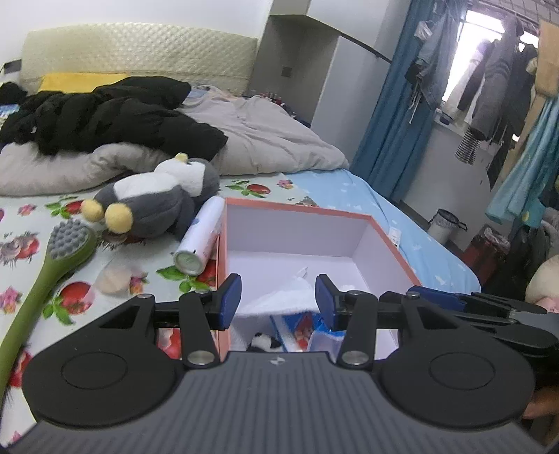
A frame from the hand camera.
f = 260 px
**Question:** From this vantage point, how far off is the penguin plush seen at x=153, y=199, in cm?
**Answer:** It's 42.2 cm away.

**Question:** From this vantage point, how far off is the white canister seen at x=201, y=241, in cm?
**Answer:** It's 44.8 cm away.

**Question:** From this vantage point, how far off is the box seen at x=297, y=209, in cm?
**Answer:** It's 49.8 cm away.

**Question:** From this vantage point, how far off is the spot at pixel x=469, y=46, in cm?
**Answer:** It's 133.1 cm away.

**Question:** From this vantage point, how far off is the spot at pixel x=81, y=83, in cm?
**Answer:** It's 113.7 cm away.

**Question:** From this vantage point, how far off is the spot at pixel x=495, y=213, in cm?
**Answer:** It's 96.2 cm away.

